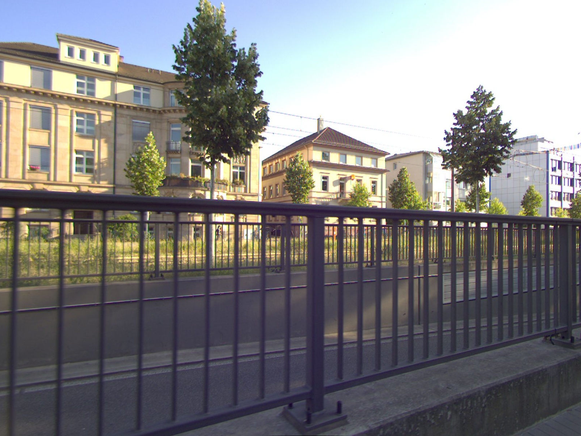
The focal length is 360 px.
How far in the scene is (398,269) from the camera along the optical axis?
28.8 ft

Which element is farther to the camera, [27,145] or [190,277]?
[27,145]

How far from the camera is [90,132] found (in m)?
36.8

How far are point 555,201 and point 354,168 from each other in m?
54.6

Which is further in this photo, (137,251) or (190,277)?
(137,251)

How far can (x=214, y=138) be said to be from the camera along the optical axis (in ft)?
25.9

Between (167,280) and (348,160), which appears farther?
(348,160)

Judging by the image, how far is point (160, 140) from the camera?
39.4 metres

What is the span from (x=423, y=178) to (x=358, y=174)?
1335cm

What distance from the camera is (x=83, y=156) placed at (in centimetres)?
3665

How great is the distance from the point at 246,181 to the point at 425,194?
958 inches

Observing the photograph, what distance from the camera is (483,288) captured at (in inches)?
412

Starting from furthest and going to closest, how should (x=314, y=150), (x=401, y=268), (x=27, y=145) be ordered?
(x=314, y=150)
(x=27, y=145)
(x=401, y=268)

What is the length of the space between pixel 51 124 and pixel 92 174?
5470 millimetres

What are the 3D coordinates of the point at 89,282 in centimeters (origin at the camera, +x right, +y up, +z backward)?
(-321, -100, -590)

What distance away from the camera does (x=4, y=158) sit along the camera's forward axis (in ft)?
111

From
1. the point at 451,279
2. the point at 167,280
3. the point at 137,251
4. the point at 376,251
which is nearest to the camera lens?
the point at 376,251

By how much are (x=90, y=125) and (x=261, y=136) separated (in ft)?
116

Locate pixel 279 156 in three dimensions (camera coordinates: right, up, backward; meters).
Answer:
(-1.68, 9.40, -57.03)

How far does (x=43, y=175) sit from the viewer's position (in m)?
35.0

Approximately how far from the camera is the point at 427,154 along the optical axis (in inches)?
2281

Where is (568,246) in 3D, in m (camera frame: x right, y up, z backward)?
(2.39, -0.24, -2.95)

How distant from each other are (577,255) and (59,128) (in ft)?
137
